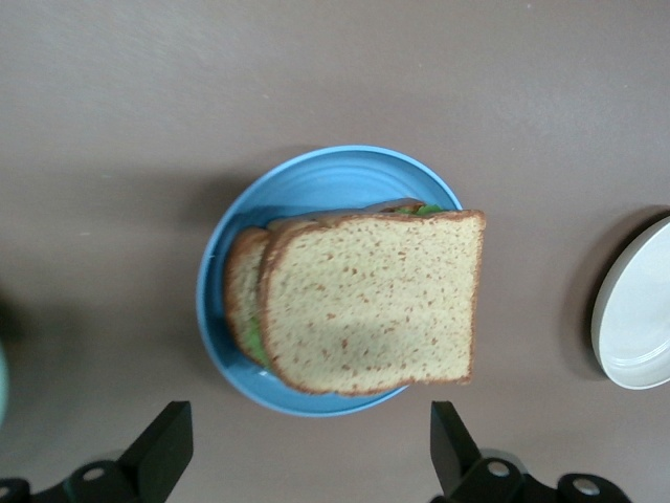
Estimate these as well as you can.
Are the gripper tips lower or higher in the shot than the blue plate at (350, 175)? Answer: lower
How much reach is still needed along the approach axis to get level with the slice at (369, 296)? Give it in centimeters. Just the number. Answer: 6.4
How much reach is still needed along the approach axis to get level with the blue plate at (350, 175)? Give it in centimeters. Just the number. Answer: 11.6
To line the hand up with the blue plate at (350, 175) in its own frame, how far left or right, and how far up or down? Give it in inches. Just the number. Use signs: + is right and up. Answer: (+0.7, +4.2)
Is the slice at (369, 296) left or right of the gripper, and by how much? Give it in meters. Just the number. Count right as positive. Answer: +0.027
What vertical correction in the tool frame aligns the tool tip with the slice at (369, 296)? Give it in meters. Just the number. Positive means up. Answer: +0.035
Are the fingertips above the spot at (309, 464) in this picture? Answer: yes
